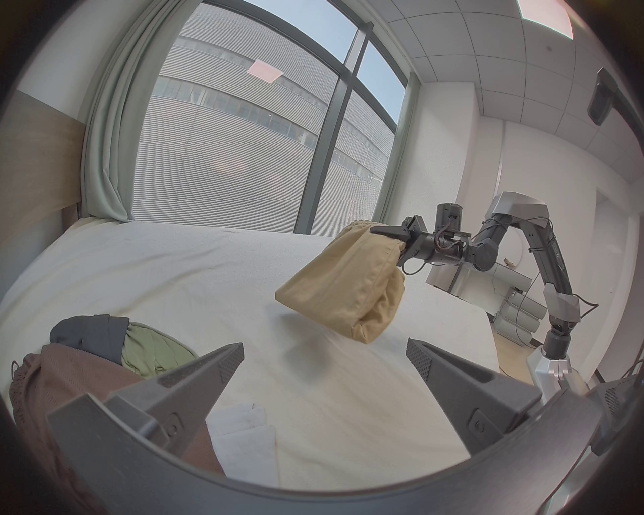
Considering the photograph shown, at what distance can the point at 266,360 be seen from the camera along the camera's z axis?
26.8cm

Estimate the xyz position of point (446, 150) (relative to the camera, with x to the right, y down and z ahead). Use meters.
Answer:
(1.474, -1.270, 1.573)

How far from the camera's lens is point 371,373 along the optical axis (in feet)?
0.984

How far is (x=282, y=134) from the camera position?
114.7 centimetres

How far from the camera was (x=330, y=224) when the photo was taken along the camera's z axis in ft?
5.676

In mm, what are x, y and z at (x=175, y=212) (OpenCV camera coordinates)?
(-889, -280, 848)

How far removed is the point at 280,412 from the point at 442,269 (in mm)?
2716

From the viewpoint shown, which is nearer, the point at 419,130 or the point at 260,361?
the point at 260,361

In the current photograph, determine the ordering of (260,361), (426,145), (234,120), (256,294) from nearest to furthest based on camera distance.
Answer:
(260,361)
(256,294)
(234,120)
(426,145)

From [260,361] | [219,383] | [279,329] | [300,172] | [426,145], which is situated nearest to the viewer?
[219,383]

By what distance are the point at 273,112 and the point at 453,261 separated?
1.435 metres

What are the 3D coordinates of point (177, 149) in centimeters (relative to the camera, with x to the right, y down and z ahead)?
(-84.0, -63.7, 72.8)

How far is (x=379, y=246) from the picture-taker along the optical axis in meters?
0.270

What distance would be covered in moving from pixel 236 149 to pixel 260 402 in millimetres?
1313

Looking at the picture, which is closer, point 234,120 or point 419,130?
point 234,120

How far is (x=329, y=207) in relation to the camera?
5.406ft

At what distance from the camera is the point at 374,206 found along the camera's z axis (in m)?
2.082

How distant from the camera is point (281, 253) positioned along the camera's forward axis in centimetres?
84.8

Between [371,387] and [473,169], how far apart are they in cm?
304.8

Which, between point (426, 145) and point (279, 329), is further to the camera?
point (426, 145)

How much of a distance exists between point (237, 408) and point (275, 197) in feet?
4.507

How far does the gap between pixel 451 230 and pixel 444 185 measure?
6.317 ft

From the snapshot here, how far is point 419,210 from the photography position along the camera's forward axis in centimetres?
185.5
